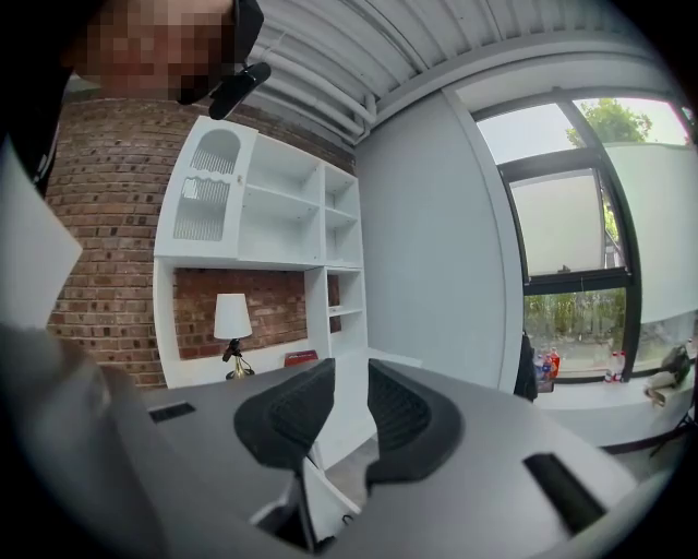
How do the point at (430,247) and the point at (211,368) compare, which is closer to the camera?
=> point at (211,368)
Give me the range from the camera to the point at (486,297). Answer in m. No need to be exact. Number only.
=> 0.77
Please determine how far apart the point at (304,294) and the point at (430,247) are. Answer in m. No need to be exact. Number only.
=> 0.89
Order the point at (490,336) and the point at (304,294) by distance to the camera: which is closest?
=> point at (490,336)
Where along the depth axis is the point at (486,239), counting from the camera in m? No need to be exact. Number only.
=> 0.77
